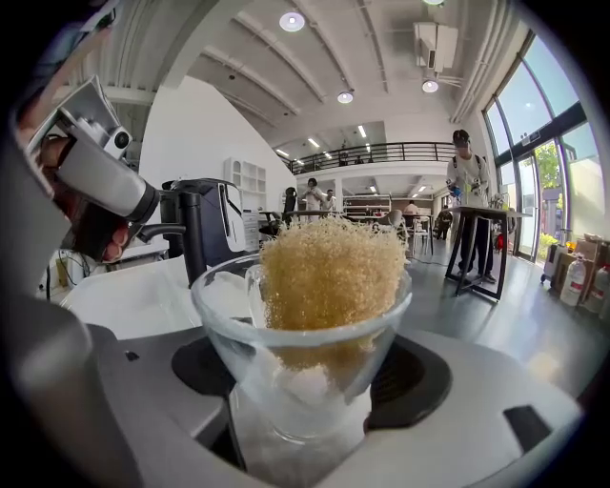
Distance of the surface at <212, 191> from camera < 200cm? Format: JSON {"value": true}
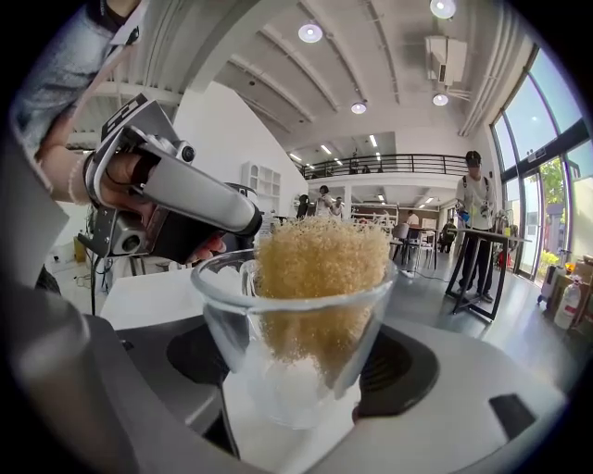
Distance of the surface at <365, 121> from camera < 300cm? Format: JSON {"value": false}
